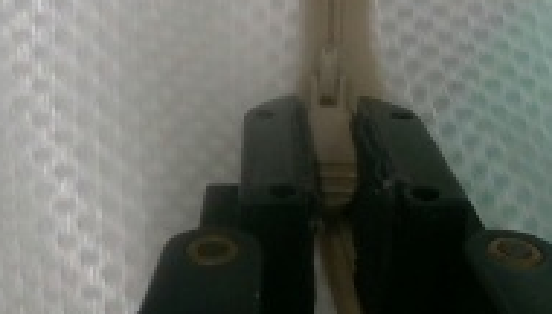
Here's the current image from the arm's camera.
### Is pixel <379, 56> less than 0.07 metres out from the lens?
No.

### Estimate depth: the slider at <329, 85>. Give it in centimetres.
10.2 centimetres.

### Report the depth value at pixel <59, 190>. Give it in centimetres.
11.4 centimetres.

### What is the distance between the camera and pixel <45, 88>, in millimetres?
114 millimetres.

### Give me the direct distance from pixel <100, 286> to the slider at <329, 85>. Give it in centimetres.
5.2 centimetres.

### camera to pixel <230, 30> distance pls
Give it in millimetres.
117 millimetres.

